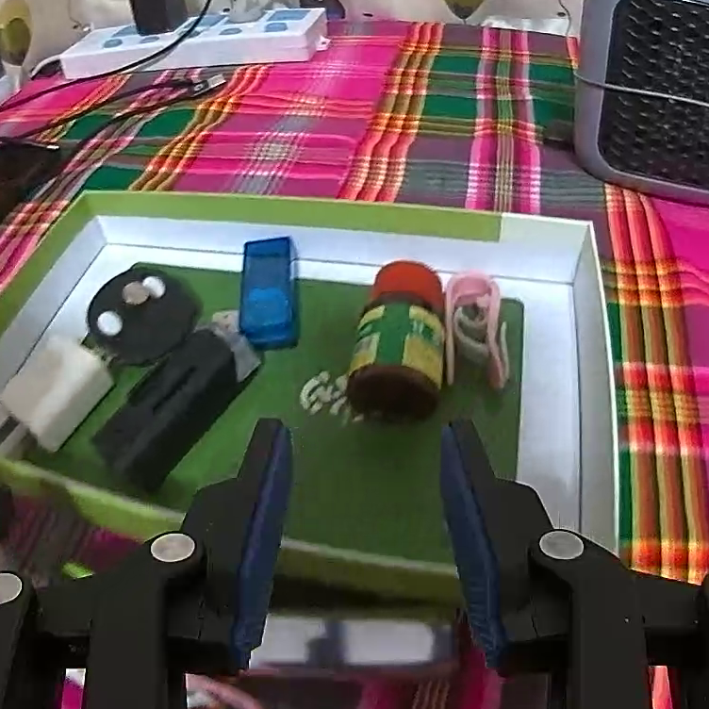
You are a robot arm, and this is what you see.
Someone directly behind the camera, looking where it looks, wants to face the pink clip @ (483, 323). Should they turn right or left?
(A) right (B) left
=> A
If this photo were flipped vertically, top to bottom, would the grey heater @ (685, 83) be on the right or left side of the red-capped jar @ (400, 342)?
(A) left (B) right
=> B
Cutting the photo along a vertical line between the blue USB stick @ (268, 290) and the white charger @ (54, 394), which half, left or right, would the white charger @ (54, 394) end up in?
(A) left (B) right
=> A
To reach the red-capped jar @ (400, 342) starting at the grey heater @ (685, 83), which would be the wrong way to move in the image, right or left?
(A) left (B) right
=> B
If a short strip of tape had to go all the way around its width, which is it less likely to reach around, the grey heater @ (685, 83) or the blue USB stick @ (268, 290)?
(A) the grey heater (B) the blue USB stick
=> A
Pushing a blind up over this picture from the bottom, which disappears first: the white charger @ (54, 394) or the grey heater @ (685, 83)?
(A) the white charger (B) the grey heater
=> A
